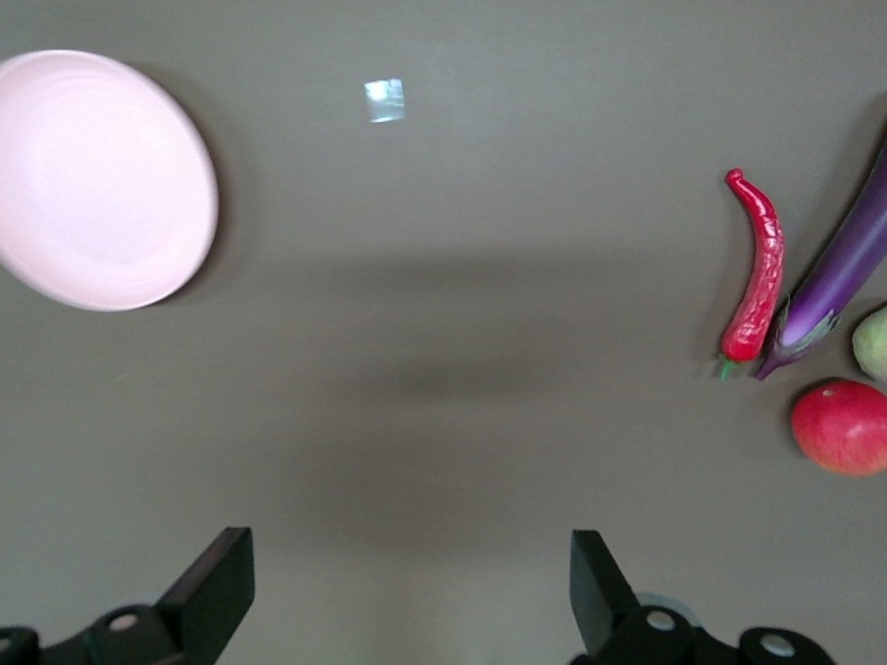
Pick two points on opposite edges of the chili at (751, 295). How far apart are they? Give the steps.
Physical size ≈ 14.2 cm
Edge pixels: (749, 361), (755, 188)
Size in the image = √((755 - 749)² + (361 - 188)²) = 173 px
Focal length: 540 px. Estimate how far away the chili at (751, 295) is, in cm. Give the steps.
Distance from the camera = focal length · physical size / size in the image = 540 · 14.2 / 173 = 44.3 cm
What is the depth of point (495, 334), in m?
0.479
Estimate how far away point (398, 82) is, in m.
0.419
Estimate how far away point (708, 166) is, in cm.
43.2
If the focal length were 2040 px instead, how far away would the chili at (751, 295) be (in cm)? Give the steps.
Distance from the camera = focal length · physical size / size in the image = 2040 · 14.2 / 173 = 167.4 cm
